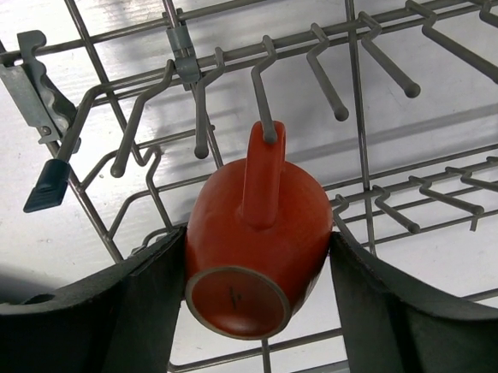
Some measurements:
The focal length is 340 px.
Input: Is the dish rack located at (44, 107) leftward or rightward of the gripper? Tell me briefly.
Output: Should be left.
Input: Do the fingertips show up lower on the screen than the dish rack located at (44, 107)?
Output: Yes.
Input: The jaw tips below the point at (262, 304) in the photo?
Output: No.
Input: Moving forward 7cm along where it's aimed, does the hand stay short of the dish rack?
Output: No.
